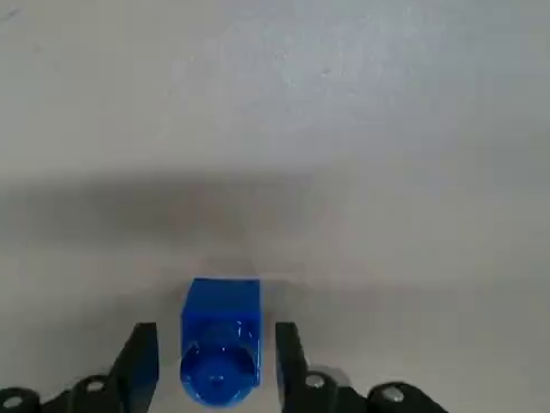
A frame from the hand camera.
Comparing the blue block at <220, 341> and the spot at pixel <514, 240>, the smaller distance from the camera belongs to the blue block at <220, 341>.
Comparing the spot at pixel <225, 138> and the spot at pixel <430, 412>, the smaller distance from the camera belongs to the spot at pixel <430, 412>.
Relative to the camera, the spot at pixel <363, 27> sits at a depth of 0.181 meters.
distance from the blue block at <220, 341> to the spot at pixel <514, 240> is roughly 0.139 meters
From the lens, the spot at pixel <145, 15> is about 0.175 meters away.
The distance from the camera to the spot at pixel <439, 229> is 0.198 meters.
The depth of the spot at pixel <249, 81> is 0.183 meters.
